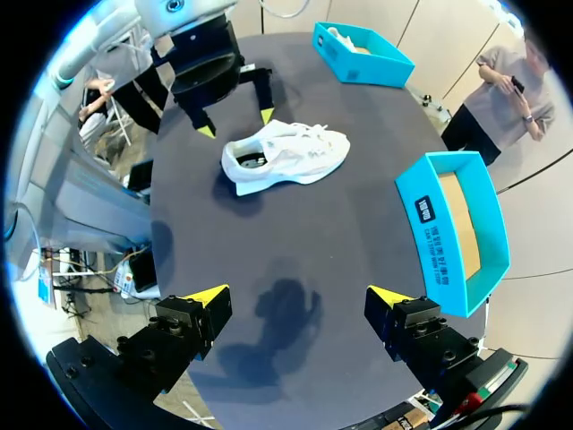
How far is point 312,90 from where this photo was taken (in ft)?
1.658

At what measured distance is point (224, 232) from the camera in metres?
0.388

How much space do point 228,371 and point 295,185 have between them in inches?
18.51

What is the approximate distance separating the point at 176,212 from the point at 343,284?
0.421m

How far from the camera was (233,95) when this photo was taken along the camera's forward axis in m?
0.483

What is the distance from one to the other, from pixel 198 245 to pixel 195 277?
0.071 m

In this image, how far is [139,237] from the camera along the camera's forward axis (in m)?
0.658

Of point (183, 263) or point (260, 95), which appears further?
point (183, 263)

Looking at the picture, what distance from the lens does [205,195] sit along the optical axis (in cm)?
40.3

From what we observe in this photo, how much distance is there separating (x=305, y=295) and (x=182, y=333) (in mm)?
339

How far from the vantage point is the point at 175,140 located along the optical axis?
43.4cm

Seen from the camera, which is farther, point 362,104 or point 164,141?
point 362,104

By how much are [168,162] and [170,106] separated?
27.5 centimetres

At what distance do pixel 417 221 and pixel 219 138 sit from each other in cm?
54.9

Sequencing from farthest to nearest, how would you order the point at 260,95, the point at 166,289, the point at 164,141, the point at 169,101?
1. the point at 169,101
2. the point at 164,141
3. the point at 166,289
4. the point at 260,95

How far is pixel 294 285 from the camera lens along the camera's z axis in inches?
14.70

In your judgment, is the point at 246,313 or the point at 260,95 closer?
the point at 260,95

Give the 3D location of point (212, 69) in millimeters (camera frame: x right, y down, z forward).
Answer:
(-77, -136, 115)

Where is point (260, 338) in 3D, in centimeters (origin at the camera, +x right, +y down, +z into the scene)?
(-8.2, 25.1, 34.1)

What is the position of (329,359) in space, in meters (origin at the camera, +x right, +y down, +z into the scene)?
(0.071, 0.314, 0.337)

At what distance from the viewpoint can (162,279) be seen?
0.349m

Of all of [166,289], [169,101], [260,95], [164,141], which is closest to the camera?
[260,95]

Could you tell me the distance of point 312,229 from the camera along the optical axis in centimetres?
40.3
